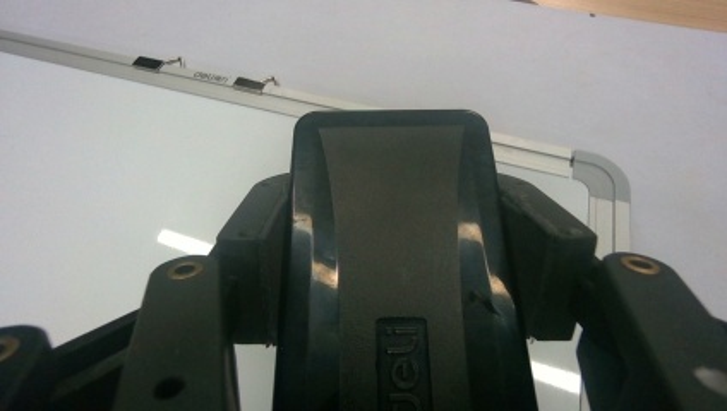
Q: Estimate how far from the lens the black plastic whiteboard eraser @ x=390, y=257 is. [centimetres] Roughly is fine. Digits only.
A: 8
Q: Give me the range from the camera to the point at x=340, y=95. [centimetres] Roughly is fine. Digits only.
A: 23
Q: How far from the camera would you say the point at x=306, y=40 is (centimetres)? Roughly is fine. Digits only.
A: 25
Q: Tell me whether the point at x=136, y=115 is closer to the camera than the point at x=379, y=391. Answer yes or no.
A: No.
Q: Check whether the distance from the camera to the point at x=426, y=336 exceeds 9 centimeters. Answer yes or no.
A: No.
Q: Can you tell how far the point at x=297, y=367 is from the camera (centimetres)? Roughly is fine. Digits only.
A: 7
